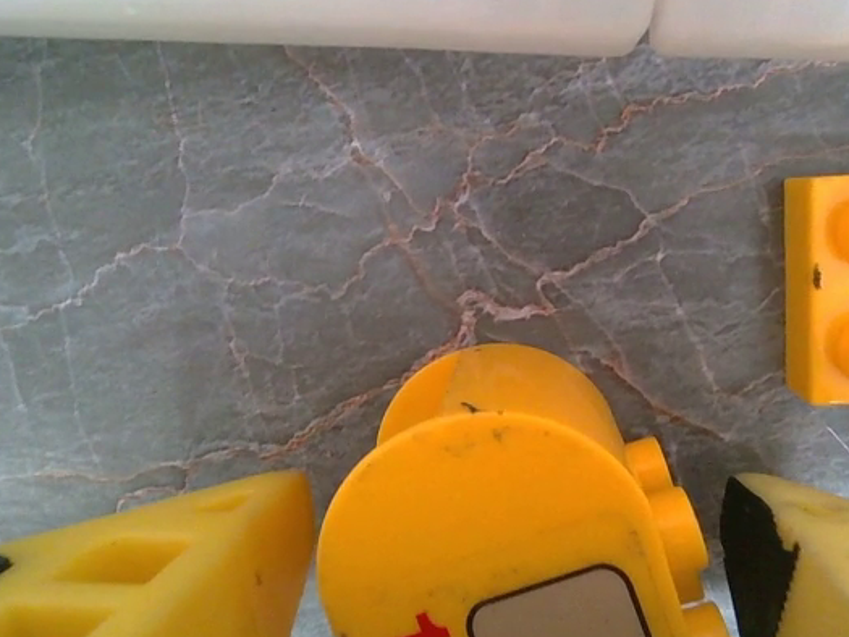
Input: The containers at (311, 8) relative to the end effector axis, up/down, as seen from the wrist camera, in mm?
Output: 68 up
Input: The rounded orange-yellow lego at (482, 442) relative to the end effector axis, up/down, as seen from the wrist camera, in mm?
Output: 27 up
Input: How much left-right adjustment before the fingers are lined up with the containers at (311, 8), in mm?
Output: 20 to the left
